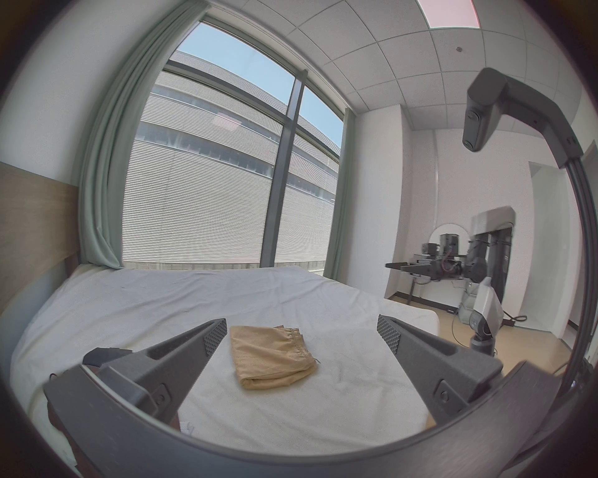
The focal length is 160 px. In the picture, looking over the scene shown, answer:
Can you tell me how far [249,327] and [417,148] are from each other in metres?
3.383

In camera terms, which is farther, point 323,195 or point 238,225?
point 323,195

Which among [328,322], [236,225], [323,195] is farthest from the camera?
[323,195]

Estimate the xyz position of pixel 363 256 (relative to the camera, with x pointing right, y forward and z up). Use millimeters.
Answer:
(884, 2112, -237)

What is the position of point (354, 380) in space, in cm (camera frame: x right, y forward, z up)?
(16.7, 37.4, -42.4)

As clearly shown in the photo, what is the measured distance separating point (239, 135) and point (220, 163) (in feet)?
1.187

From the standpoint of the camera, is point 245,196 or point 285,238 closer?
point 245,196

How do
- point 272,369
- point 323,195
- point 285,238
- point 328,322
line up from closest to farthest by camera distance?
point 272,369 < point 328,322 < point 285,238 < point 323,195

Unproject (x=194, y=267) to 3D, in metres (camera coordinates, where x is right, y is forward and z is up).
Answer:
(-0.876, 1.204, -0.232)

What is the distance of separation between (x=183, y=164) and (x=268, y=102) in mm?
1169

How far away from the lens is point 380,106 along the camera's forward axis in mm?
1948

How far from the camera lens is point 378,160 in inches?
78.90

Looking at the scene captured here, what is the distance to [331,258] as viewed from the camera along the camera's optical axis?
221.2cm

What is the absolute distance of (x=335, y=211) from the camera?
2188 millimetres

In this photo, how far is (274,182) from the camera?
1662 millimetres

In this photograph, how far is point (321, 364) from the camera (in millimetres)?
440

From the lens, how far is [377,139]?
6.652ft

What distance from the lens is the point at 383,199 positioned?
6.441ft

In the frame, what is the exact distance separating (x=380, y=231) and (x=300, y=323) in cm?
174.6

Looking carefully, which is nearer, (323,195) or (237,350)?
(237,350)

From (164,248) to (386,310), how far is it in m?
1.631

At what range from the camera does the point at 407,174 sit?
201.2cm

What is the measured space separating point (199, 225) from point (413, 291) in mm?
2952
